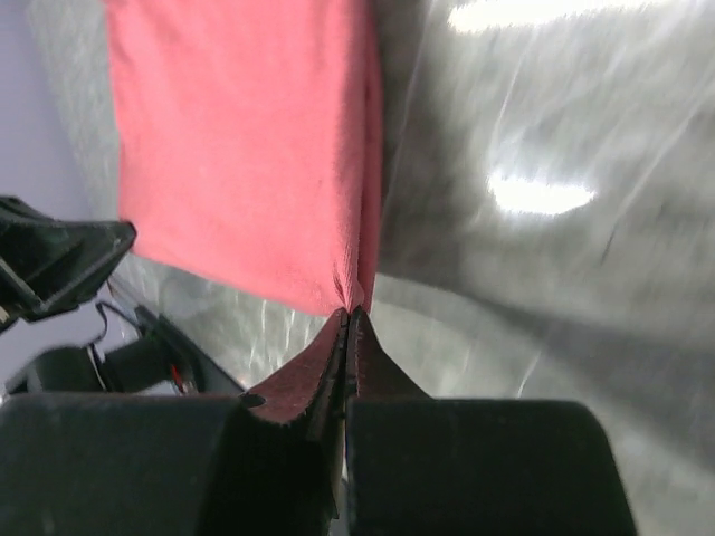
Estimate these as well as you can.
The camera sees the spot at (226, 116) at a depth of 21.3 centimetres.
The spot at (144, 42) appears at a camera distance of 26.3 centimetres.
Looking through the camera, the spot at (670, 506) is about 12.4 centimetres away.
